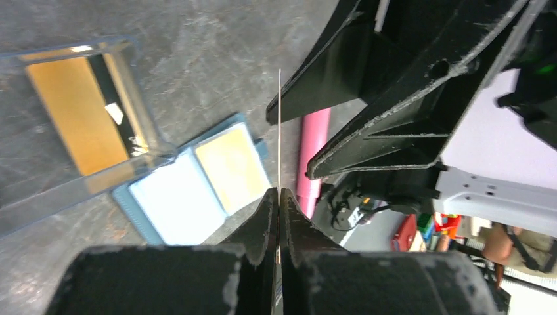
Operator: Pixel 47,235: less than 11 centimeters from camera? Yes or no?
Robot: No
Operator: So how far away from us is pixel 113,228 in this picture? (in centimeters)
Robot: Around 25.3 centimeters.
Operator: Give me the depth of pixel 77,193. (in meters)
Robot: Its depth is about 0.231 meters.
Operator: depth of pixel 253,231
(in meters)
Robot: Roughly 0.088 meters.
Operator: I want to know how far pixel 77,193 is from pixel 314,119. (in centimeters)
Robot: They're about 28.1 centimeters apart.
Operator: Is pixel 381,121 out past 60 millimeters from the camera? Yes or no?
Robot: Yes
